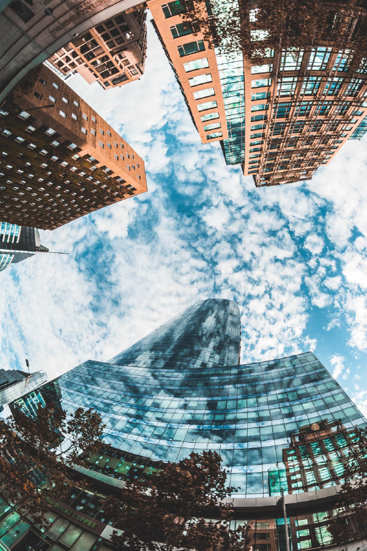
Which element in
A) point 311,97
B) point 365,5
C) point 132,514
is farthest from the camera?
point 311,97

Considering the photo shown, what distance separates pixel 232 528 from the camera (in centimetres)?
1981

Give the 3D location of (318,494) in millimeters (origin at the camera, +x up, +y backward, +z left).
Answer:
(-17389, -19391, -10695)

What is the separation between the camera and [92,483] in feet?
84.0

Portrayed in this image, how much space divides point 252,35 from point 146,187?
35198 mm

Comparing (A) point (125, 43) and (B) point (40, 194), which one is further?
(A) point (125, 43)

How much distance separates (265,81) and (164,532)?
46051 mm

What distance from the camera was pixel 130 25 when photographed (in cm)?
5566

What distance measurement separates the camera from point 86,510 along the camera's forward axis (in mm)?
22703

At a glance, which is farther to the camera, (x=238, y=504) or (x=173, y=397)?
(x=173, y=397)

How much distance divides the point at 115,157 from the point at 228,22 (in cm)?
2754

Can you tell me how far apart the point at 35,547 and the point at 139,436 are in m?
15.6

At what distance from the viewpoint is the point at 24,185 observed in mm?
44156

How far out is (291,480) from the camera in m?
22.7

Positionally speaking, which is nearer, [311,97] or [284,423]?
[284,423]

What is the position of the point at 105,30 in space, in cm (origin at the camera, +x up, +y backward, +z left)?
(5428, -5431, 1732)

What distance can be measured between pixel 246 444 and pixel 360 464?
13471 millimetres

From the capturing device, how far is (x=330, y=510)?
19.0 m

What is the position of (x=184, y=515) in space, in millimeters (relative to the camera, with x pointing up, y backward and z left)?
(-13431, -13680, -51)

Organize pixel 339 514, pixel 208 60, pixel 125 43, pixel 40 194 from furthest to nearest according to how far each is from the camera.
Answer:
pixel 125 43, pixel 40 194, pixel 208 60, pixel 339 514

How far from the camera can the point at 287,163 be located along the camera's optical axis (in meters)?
54.1

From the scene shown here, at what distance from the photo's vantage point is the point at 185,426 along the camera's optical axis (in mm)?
34531

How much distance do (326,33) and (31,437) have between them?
44815 mm
